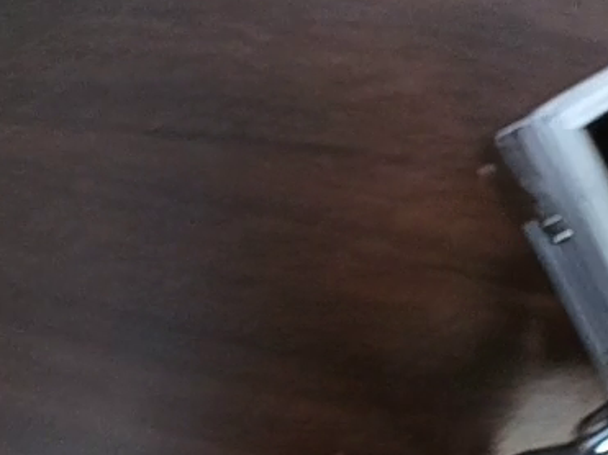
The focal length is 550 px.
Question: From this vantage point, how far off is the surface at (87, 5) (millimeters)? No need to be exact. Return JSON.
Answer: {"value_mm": 102}

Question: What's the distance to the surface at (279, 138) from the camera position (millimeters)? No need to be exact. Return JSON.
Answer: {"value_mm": 100}

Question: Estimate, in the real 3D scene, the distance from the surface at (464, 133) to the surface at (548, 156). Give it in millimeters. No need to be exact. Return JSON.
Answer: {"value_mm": 17}

